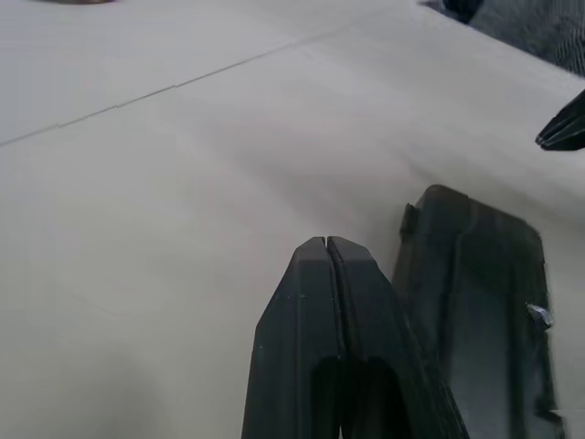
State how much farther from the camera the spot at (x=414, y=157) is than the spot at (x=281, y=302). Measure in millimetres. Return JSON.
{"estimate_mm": 243}
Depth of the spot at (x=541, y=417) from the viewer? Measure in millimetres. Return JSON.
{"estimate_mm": 158}
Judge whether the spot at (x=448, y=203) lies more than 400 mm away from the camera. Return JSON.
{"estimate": false}
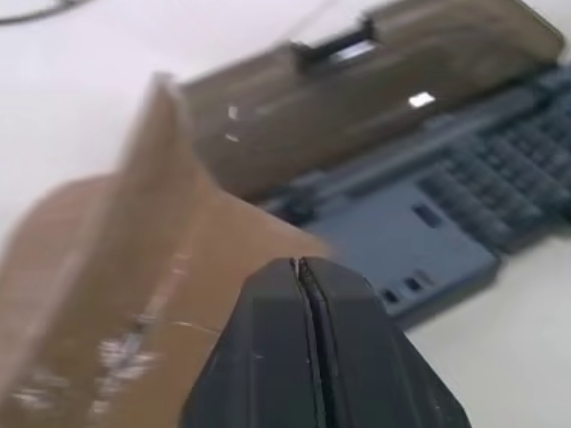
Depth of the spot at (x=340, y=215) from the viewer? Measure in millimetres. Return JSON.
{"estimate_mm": 258}
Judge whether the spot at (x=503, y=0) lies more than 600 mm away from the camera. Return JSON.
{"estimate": false}
